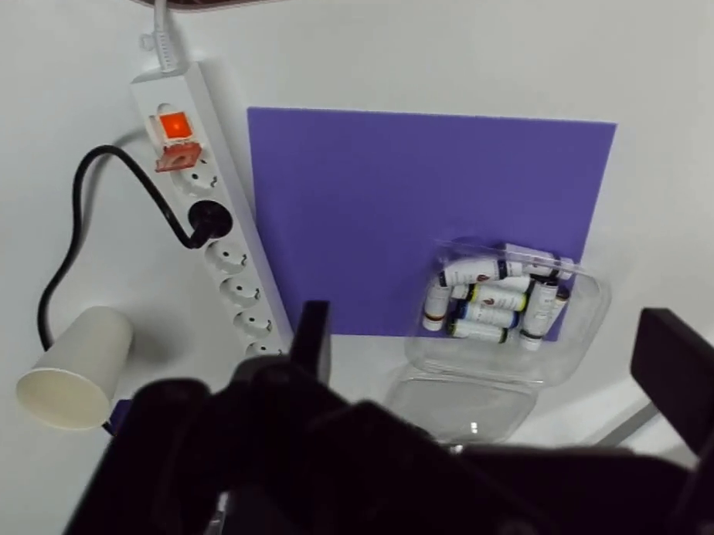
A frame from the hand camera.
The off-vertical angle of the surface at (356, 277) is 89 deg.
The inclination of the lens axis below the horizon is 55 deg.
